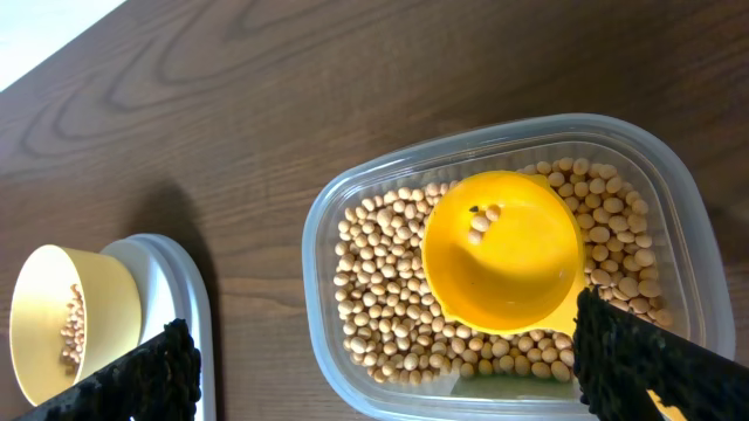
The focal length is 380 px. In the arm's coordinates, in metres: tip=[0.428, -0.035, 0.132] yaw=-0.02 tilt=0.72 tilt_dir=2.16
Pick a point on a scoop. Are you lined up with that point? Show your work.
Scoop: pixel (508, 280)
Where the gripper would land if it went straight down: (451, 313)
Offset right in the picture ≈ 0.022 m
Offset up in the picture ≈ 0.014 m
Picture right, in the arm's axes = (cos(yaw), sin(yaw)) = (cos(-0.02), sin(-0.02)) = (1.000, -0.020)
Picture up, in the arm's axes = (-sin(yaw), cos(yaw)) = (0.020, 1.000)
Move = offset right × picture right + offset up × picture up = 0.022 × (1.000, -0.020) + 0.014 × (0.020, 1.000) = (0.022, 0.014) m
Goal = tip + move = (0.428, -0.035) + (0.022, 0.014) = (0.450, -0.021) m
Distance to move = √(0.022² + 0.014²) = 0.026 m
Lined up (within 0.02 m)? 0.026 ≥ 0.02, so no
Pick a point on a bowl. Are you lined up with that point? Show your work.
Bowl: pixel (35, 305)
Where the gripper would land if it went straight down: (451, 313)
Offset right in the picture ≈ -0.346 m
Offset up in the picture ≈ -0.017 m (as if seen from straight overhead; perspective puts the point's pixel above the landing spot)
Picture right, in the arm's axes = (cos(yaw), sin(yaw)) = (cos(-0.02), sin(-0.02)) = (1.000, -0.020)
Picture up, in the arm's axes = (-sin(yaw), cos(yaw)) = (0.020, 1.000)
Move = offset right × picture right + offset up × picture up = -0.346 × (1.000, -0.020) + (-0.017) × (0.020, 1.000) = (-0.346, -0.010) m
Goal = tip + move = (0.428, -0.035) + (-0.346, -0.010) = (0.082, -0.045) m
Distance to move = √((-0.346)² + (-0.010)²) = 0.346 m
Lined up (within 0.02 m)? 0.346 ≥ 0.02, so no
